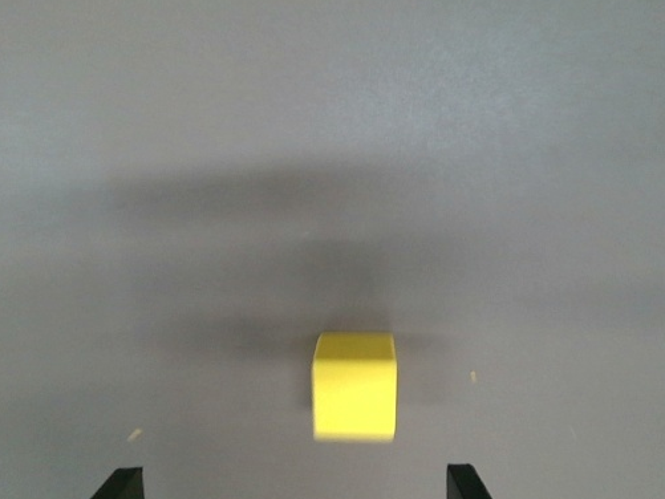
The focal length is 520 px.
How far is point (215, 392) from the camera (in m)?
0.36
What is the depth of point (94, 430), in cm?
37.5
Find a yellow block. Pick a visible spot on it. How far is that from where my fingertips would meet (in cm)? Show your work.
Where the fingertips would meet: pixel (296, 474), depth ≈ 16.4 cm
Yellow block: pixel (353, 386), depth ≈ 29.8 cm
Ahead = object depth - fingertip depth = 29.8 - 16.4 = 13.4 cm
Right of the fingertips ≈ 2.5 cm
Down from the fingertips ≈ -0.2 cm
Straight-line distance = sqrt(ahead^2 + right^2 + down^2) = sqrt(13.4^2 + 2.5^2 + (-0.2)^2) = 13.6 cm
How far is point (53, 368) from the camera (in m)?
0.36
